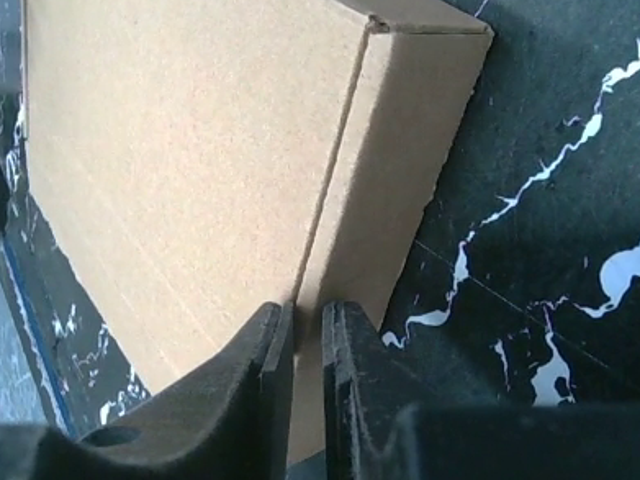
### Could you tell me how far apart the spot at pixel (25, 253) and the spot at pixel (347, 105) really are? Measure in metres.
about 0.438 meters

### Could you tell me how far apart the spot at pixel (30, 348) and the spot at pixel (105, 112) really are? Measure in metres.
about 0.369 meters

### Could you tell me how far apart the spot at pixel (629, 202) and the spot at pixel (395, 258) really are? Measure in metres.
about 0.057 meters

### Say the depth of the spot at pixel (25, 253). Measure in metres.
about 0.494 meters

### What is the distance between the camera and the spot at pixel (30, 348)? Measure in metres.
about 0.521 meters

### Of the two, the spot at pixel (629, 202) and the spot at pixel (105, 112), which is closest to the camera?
the spot at pixel (629, 202)

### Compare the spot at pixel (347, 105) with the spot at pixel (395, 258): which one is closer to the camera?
the spot at pixel (347, 105)

